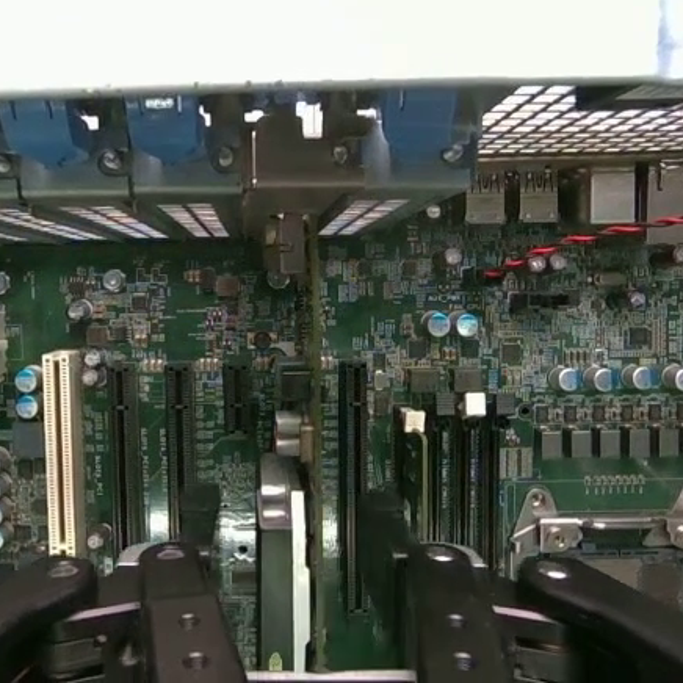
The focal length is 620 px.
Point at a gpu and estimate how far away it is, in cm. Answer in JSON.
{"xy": [290, 558], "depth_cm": 14.7}
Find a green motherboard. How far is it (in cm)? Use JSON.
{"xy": [570, 448], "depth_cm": 21.5}
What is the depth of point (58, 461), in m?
0.211
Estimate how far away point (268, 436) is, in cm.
22.2
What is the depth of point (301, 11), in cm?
6.9
